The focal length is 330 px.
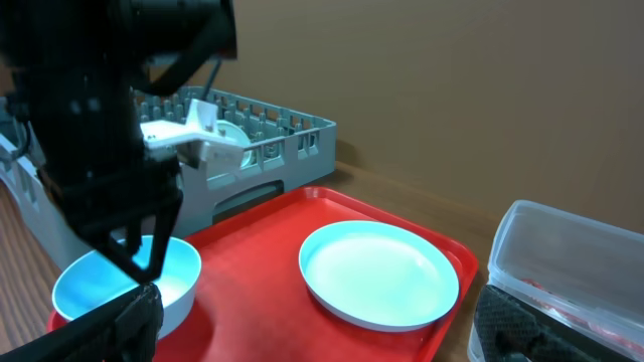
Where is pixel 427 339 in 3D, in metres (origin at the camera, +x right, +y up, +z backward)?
(0.104, -0.153, -0.312)

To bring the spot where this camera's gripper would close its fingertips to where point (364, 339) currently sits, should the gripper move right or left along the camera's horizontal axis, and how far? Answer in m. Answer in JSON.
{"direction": "right", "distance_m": 0.044}

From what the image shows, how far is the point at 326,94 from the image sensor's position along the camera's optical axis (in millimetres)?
722

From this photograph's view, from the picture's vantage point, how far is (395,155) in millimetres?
663

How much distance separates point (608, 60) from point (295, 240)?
0.49m

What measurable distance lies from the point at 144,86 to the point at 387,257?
33.7 centimetres

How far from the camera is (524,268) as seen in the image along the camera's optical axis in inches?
15.57

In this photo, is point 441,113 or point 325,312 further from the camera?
point 441,113

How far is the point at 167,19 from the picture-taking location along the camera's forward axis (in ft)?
0.58

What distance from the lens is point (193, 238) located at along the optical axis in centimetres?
41.0

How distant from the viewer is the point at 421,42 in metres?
0.57

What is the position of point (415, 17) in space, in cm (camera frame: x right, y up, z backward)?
(16.9, 28.5, -56.9)

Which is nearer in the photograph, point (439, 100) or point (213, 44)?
point (213, 44)

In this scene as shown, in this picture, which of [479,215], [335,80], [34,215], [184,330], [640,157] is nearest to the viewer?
[184,330]

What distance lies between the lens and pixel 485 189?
0.58 meters

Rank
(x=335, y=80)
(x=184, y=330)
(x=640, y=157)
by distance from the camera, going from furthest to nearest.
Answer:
(x=335, y=80)
(x=640, y=157)
(x=184, y=330)

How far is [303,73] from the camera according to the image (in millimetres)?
745

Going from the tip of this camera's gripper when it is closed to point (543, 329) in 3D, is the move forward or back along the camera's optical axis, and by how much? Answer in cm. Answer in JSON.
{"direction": "back", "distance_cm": 2.7}

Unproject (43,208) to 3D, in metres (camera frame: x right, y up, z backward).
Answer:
(-0.291, -0.030, -0.342)

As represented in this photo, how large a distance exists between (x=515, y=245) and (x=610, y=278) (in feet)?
0.30

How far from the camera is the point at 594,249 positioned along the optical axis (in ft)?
1.15

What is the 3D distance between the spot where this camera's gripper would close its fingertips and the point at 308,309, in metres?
0.26

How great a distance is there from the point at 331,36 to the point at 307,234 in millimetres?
435

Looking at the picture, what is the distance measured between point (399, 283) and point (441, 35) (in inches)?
16.49

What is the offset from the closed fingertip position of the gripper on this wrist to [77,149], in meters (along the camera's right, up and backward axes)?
(-0.137, 0.052, -0.089)

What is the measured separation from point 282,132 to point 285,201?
0.23 meters

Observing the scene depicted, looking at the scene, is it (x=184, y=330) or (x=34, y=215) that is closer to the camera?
(x=184, y=330)
